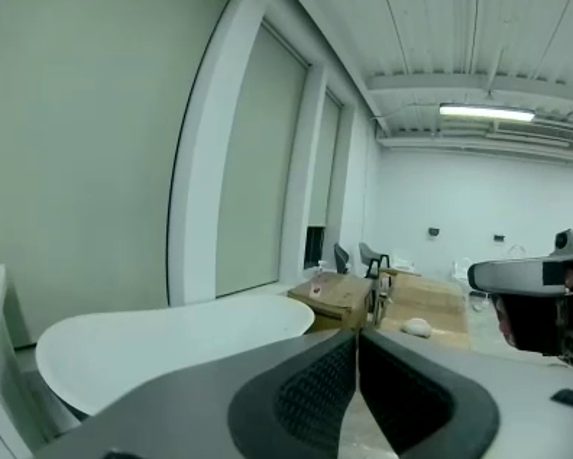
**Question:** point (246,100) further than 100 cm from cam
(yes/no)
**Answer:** Yes.

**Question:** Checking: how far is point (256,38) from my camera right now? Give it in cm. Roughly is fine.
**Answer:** In this image, the depth of point (256,38) is roughly 147 cm.

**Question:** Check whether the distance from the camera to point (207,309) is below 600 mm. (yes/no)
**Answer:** No.

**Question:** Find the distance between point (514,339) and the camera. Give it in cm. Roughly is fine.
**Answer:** From the viewpoint of this photo, point (514,339) is 13 cm away.

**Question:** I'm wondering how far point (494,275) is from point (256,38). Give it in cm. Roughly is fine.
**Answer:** The vector from point (256,38) to point (494,275) has a length of 212 cm.

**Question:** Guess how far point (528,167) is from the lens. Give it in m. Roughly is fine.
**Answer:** Along the camera's viewing axis, point (528,167) is 2.12 m out.

